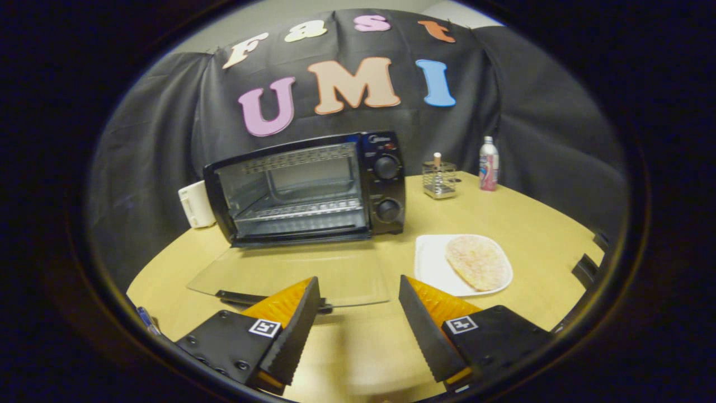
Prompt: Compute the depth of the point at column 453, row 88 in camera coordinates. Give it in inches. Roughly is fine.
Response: 23

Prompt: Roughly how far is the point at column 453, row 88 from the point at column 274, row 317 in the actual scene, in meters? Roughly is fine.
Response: 1.01

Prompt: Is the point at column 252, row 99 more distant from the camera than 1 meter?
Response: no

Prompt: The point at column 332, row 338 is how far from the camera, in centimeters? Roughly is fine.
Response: 14

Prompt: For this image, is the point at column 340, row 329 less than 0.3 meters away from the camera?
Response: yes

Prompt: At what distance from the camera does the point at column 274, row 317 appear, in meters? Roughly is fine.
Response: 0.08

